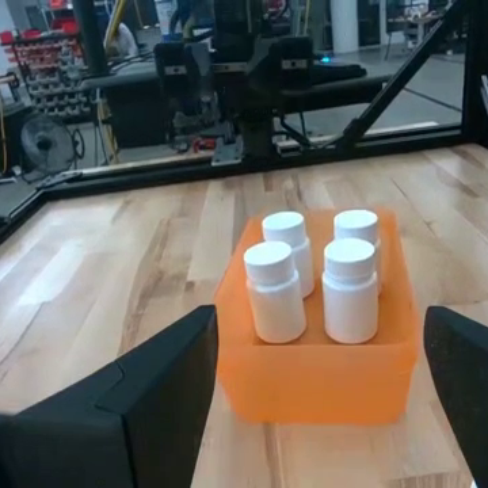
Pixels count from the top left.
<question>quick check: the seemingly unlabelled pill bottle at x=271, y=271 left or right of the tool tip</question>
<answer>left</answer>
<question>Determine if the end effector, advanced 20 inches along its pointing direction, would still be short of the seemingly unlabelled pill bottle at x=271, y=271.</question>
<answer>nope</answer>
<question>how far ahead of the gripper tips is the orange basket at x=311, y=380 along its axis
Roughly is fine.</question>
<answer>around 4 inches</answer>
<question>On the wrist camera, does the arm need to shift up or down to be pointed dead at the orange basket?</question>
<answer>down</answer>
